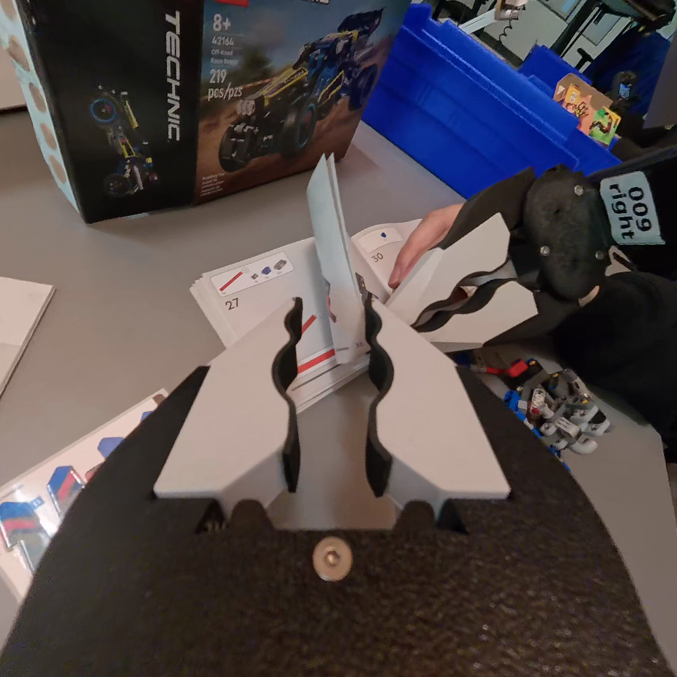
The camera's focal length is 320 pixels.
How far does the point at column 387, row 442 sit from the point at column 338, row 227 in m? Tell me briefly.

Roughly 0.112m.

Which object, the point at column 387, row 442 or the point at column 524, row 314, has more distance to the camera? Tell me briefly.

That would be the point at column 524, row 314.

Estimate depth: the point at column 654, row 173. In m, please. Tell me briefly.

I'd say 0.151m.

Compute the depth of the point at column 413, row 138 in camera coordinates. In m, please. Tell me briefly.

I'd estimate 0.407m.

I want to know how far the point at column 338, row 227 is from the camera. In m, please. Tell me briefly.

I'd say 0.154m.

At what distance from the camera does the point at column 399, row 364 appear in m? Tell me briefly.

I'd estimate 0.096m.

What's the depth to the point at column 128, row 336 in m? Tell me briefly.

Looks like 0.174m.

